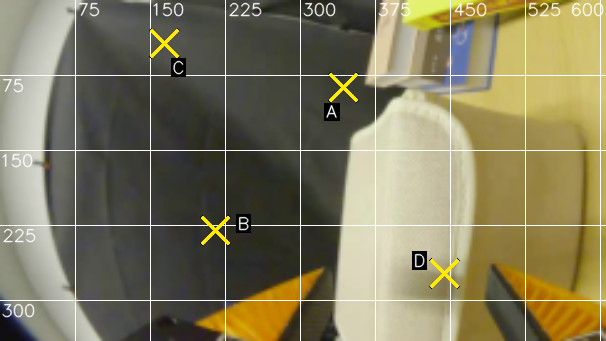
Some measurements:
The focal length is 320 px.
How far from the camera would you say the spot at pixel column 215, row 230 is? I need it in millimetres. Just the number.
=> 1076
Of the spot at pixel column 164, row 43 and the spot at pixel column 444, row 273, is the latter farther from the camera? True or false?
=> False.
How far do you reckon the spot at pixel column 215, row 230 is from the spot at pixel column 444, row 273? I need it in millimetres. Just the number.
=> 1018
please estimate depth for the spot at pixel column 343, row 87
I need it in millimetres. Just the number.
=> 965
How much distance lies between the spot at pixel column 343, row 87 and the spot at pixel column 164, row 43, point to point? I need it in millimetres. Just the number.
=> 703
